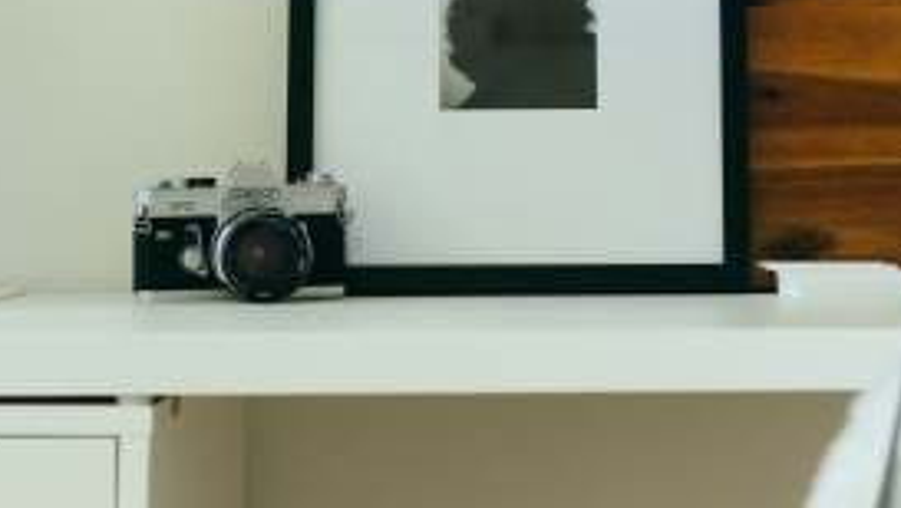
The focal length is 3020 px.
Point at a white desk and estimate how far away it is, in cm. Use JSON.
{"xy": [394, 351], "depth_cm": 178.1}
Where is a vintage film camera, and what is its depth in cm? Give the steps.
Location: (242, 235)
Edge pixels: (133, 239), (341, 235)
Span in the image = √((341 - 133)² + (239 - 235)²) = 208 px
Physical span ≈ 13.7 cm
Depth = focal length × physical span / span in the image = 3020 × 13.7 / 208 = 198.9 cm
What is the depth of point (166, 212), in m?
1.996
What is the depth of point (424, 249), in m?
2.084
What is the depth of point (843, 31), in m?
2.121
